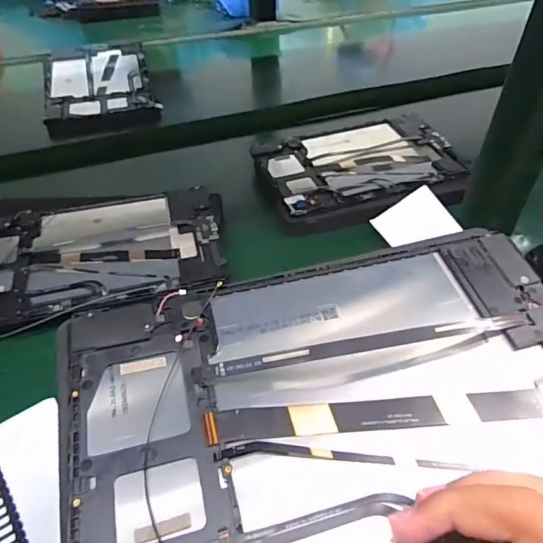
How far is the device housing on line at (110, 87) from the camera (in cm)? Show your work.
Edges: (44, 106), (162, 106)
Real size ≈ 18.3 cm
Size in the image = 162 − 44 = 118 px
Focal length ≈ 470 px
Depth = focal length × real size / size in the image = 470 × 18.3 / 118 = 72.9 cm
